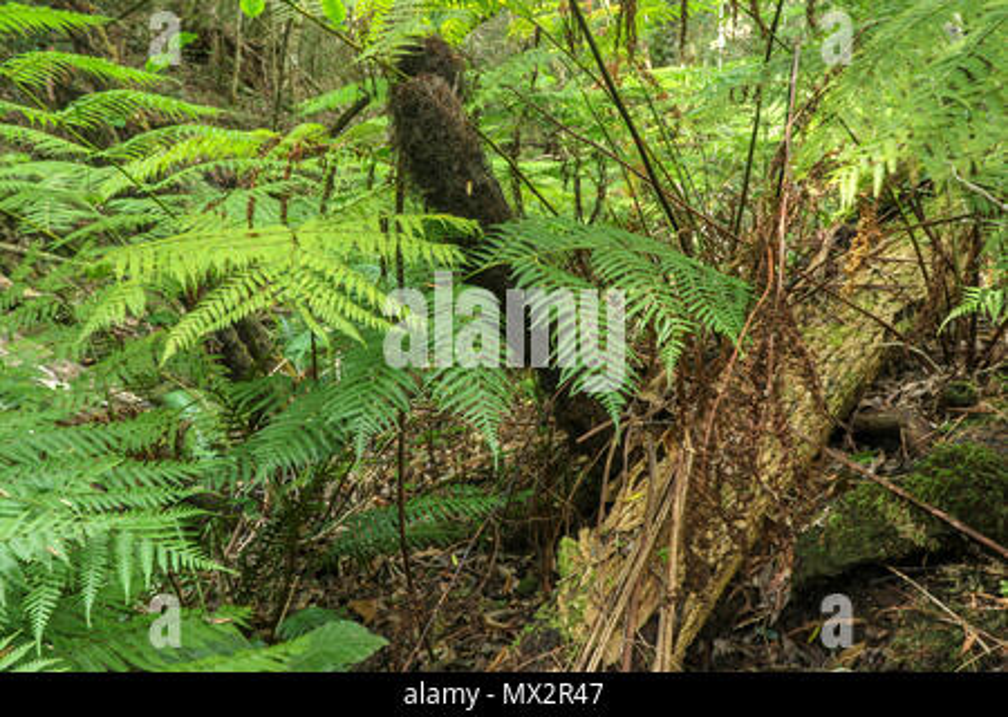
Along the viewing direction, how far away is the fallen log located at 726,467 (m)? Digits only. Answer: 2.55
